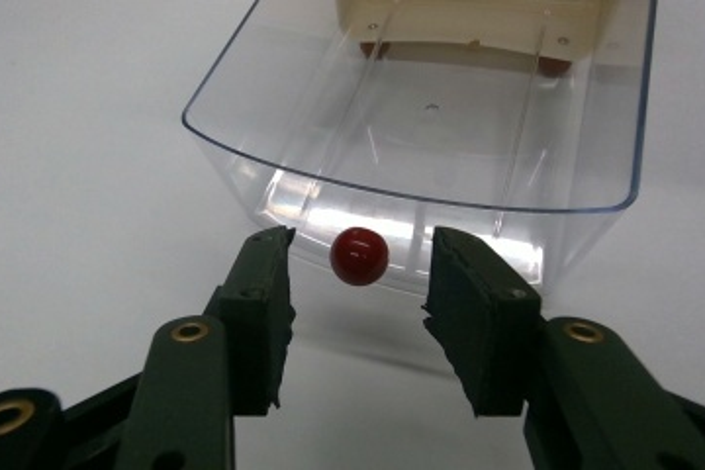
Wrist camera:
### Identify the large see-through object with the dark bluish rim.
It is a clear plastic bin or drawer-like container.

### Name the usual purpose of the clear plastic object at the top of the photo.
Holding or storing items

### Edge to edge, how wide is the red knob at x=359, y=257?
0.017 meters

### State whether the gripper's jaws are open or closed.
Open

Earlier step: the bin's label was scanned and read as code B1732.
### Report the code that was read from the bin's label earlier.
The code read from the bin's label was B1732.

